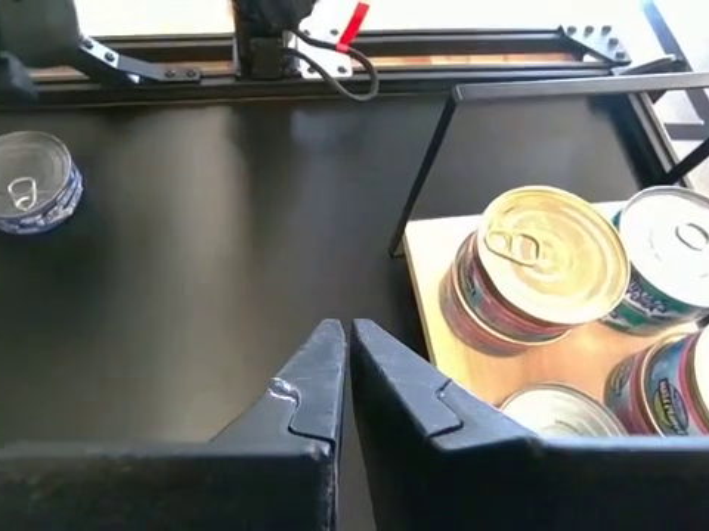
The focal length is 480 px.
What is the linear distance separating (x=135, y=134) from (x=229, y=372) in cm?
25.1

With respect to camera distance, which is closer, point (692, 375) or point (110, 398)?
point (692, 375)

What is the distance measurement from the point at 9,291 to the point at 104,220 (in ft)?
0.304

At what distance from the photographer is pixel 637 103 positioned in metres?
0.526

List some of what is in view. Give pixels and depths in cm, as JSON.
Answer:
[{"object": "blue label", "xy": [21, 180], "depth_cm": 36.6}]

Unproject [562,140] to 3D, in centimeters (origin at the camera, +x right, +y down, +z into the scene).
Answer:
(20.7, -12.5, 50.2)

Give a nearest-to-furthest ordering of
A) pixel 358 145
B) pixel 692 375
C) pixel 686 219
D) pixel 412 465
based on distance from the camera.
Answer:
pixel 412 465
pixel 692 375
pixel 686 219
pixel 358 145

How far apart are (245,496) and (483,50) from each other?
0.578m

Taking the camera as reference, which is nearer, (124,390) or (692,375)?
(692,375)

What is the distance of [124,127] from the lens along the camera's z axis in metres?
0.444

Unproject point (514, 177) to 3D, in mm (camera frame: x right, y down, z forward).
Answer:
(152, -84, 475)

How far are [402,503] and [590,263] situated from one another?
0.252m

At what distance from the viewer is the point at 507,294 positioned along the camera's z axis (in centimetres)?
27.1

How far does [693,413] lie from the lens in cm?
26.3

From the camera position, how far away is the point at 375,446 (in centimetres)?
8.3

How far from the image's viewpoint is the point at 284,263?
1.324 ft

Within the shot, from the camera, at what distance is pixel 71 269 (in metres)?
0.375

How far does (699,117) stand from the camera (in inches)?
67.84
